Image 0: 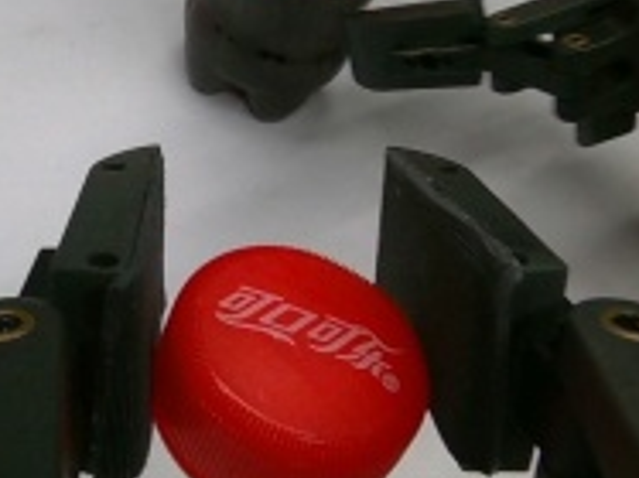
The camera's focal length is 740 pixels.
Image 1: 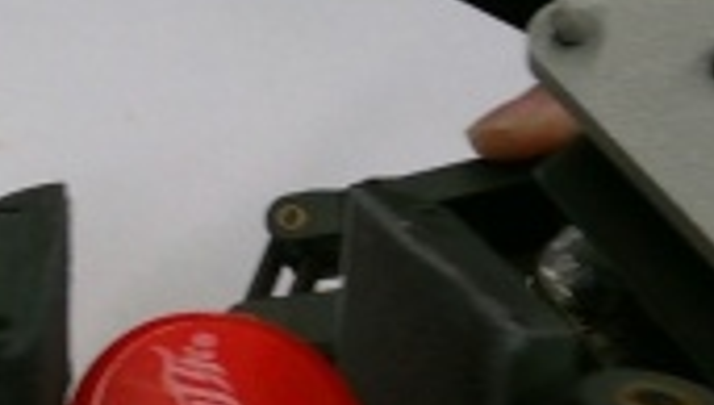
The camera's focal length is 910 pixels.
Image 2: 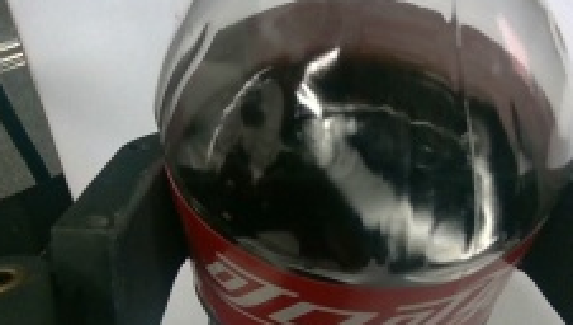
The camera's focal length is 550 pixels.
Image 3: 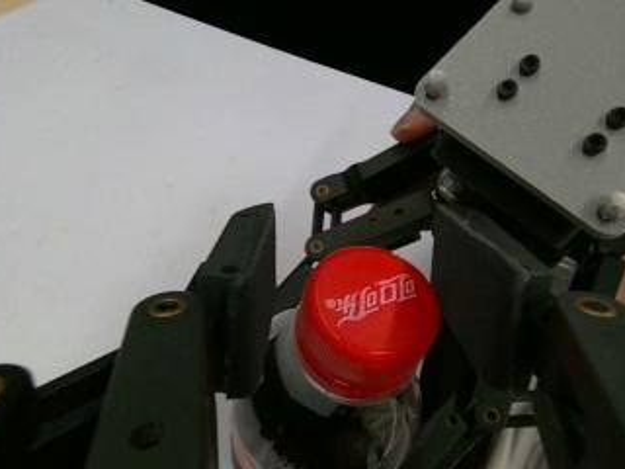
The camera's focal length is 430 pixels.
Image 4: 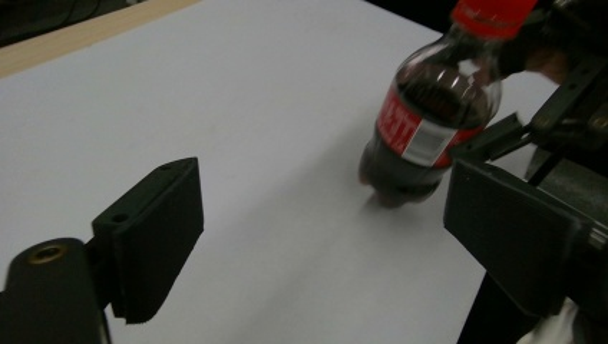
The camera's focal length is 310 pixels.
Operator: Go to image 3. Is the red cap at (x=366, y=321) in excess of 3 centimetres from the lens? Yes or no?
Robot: yes
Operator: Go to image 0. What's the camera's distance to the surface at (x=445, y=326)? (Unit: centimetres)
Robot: 9.6
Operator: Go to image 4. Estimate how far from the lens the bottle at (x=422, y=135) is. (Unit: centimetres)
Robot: 18.2
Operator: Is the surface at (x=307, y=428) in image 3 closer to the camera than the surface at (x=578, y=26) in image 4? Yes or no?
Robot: yes
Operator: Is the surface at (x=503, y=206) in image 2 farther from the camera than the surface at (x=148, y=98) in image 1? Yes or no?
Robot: no
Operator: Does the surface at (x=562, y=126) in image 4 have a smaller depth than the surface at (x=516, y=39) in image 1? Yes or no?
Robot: yes
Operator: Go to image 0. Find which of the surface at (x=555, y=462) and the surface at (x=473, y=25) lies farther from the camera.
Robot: surface at (x=473, y=25)
